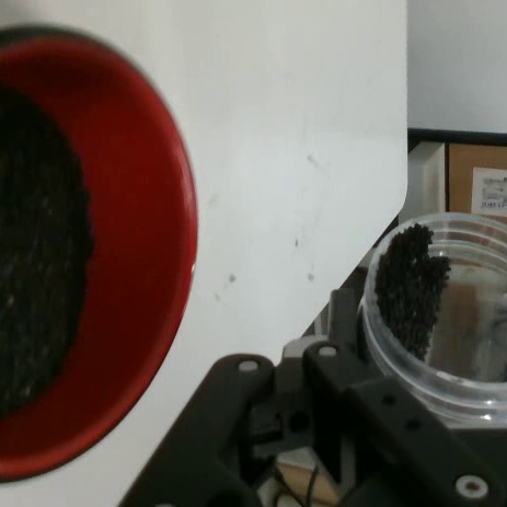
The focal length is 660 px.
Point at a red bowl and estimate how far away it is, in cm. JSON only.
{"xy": [149, 254], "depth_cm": 30.3}
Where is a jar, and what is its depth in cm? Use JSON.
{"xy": [468, 311], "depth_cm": 21.6}
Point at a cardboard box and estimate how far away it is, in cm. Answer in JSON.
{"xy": [506, 188], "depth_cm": 134.1}
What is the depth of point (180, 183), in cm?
29.4
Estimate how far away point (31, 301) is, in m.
0.253
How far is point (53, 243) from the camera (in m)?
0.254
